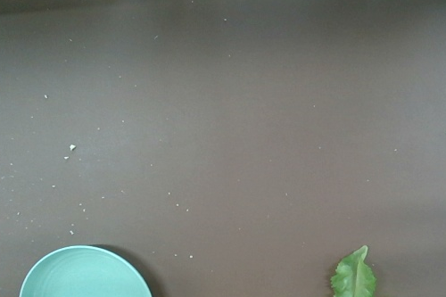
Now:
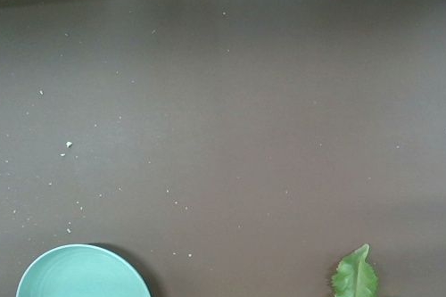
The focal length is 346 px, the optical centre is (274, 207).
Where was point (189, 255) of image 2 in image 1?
[190, 256]
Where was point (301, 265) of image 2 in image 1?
[301, 266]
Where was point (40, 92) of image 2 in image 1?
[45, 96]
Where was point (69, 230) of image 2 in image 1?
[71, 232]
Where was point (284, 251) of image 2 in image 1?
[284, 252]
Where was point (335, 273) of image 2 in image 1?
[335, 274]
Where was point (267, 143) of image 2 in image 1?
[267, 146]
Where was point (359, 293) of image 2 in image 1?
[358, 294]
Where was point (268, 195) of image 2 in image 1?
[268, 197]
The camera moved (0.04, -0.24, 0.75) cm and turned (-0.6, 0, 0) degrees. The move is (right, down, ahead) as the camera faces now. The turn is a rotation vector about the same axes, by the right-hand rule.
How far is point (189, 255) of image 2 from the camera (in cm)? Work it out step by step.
In image 1: (190, 256)
Lens distortion: small
With the camera's turn undone = (190, 256) rotated by (0.6, 0, 0) degrees = (190, 252)
Shift in y = 252 - 255 = -3 px, too small to triangulate
Depth by eye ≈ 49.2 cm
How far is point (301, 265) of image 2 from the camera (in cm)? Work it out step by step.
In image 1: (301, 266)
Lens distortion: small
With the camera's turn undone = (301, 266) rotated by (0.6, 0, 0) degrees = (301, 262)
Shift in y = 262 - 265 = -3 px, too small to triangulate
Depth by eye ≈ 48.7 cm
